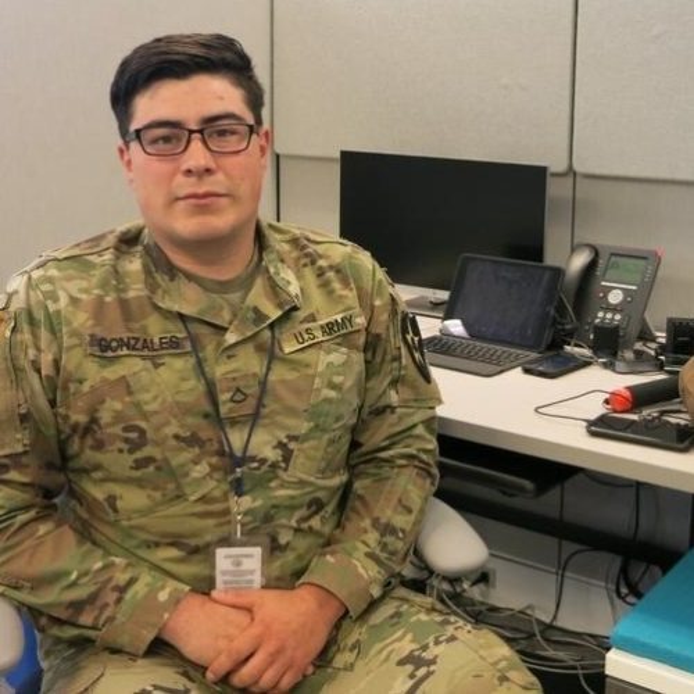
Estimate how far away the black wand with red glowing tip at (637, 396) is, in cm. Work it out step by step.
Endpoints: (605, 405), (678, 384)
Physical size: about 12.1 cm
Size in pixels = sqrt((678 - 605)^2 + (405 - 384)^2) = 76 px
Focal length: about 1040 px
Depth = focal length * physical size / size in pixels = 1040 * 12.1 / 76 = 165.6 cm
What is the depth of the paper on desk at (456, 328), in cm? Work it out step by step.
Endpoints: (440, 330), (469, 334)
Physical size: about 5.8 cm
Size in pixels = sqrt((469 - 440)^2 + (334 - 330)^2) = 29 px
Depth = focal length * physical size / size in pixels = 1040 * 5.8 / 29 = 208.0 cm
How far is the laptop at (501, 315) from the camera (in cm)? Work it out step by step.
Endpoints: (445, 308), (553, 328)
Physical size: about 21.6 cm
Size in pixels = sqrt((553 - 445)^2 + (328 - 308)^2) = 110 px
Depth = focal length * physical size / size in pixels = 1040 * 21.6 / 110 = 204.2 cm
